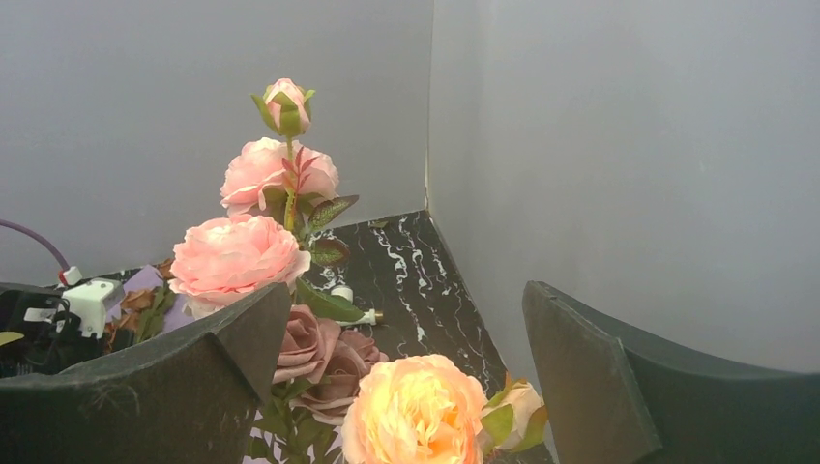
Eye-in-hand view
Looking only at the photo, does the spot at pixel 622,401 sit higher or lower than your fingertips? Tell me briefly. In the photo, the spot at pixel 622,401 appears lower than the fingertips.
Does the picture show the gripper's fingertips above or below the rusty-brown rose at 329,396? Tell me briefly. The gripper's fingertips appear above the rusty-brown rose at 329,396 in the picture.
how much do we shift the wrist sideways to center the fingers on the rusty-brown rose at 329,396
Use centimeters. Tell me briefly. Roughly 4.6cm left.
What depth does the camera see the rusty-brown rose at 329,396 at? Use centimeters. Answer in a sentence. It's about 24.5cm away.
